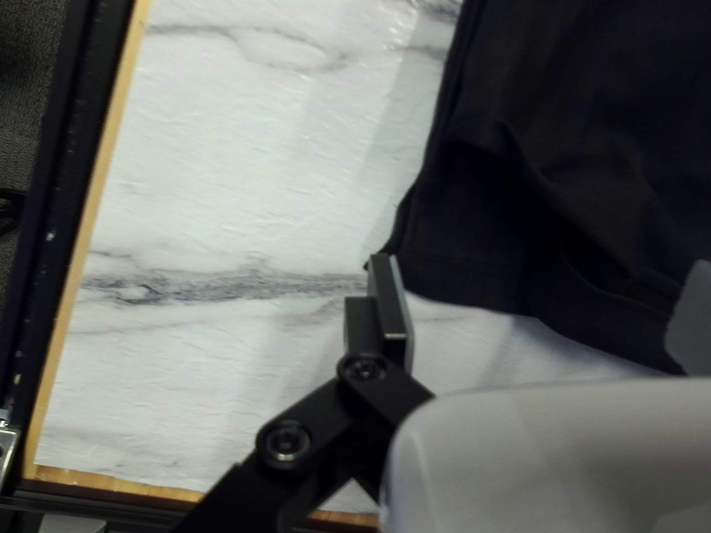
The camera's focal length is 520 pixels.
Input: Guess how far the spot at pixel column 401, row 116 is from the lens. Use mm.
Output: 231 mm
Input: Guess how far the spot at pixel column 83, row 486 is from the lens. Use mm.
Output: 261 mm
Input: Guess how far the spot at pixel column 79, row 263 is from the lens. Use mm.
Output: 219 mm
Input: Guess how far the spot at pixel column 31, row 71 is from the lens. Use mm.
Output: 932 mm
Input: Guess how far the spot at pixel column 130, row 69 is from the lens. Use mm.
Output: 196 mm
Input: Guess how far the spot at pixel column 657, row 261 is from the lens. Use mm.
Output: 256 mm
